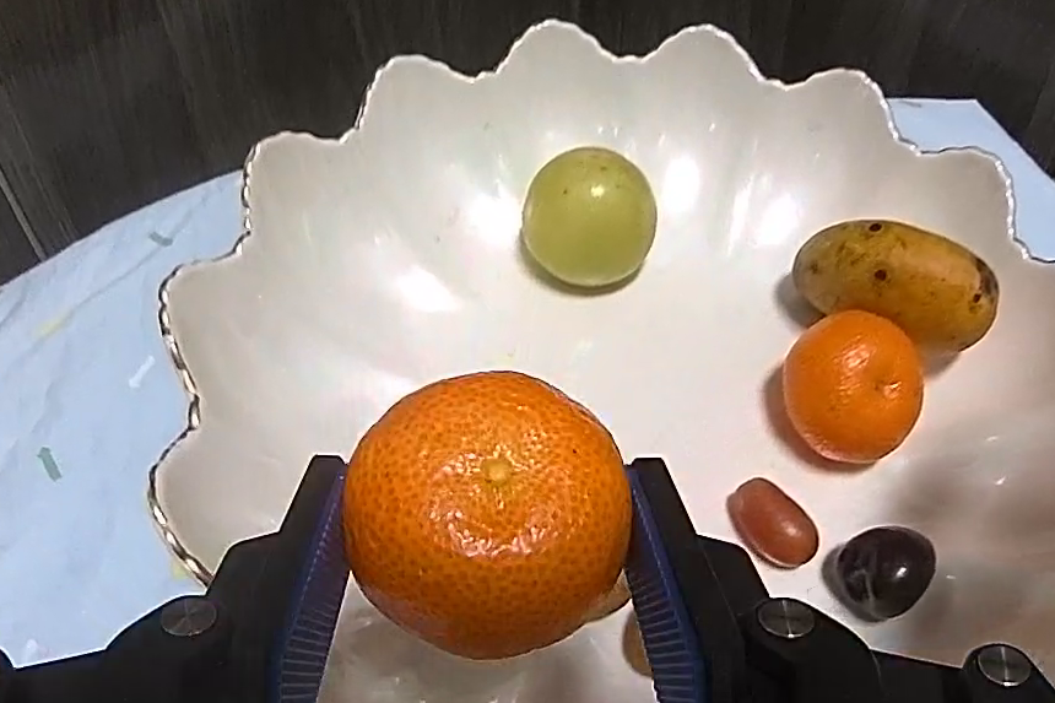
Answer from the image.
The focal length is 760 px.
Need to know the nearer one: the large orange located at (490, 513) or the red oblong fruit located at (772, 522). the large orange
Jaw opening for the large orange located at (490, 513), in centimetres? about 4 centimetres
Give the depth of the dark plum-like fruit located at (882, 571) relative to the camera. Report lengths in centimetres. about 17 centimetres
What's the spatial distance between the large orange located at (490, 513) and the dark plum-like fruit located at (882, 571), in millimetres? about 139 millimetres
